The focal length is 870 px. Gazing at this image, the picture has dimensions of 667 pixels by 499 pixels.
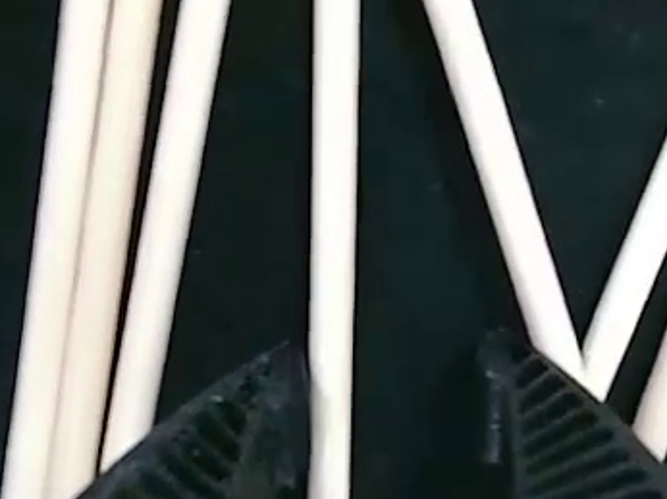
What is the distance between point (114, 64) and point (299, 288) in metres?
0.038

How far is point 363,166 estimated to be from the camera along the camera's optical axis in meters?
0.120

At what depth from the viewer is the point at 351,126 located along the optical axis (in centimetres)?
11.8

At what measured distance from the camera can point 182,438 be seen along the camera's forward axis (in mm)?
106

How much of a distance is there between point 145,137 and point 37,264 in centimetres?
2.2

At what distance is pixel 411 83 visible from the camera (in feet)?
0.390

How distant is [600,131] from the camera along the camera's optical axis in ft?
0.398

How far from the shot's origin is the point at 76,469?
0.122 m

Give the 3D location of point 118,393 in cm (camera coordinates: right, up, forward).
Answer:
(-2.9, -2.0, 12.2)

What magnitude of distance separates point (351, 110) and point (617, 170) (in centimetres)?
3.9

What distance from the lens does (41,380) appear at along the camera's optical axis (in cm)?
12.0

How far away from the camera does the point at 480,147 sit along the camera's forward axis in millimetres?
118

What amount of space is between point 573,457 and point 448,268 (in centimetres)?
3.4

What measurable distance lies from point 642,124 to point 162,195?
0.067 metres

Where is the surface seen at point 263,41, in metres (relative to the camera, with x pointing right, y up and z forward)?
(-0.009, 0.028, 0.117)

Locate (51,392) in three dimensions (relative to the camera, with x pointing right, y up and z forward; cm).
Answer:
(-3.8, -1.9, 12.1)

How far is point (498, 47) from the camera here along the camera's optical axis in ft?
0.391
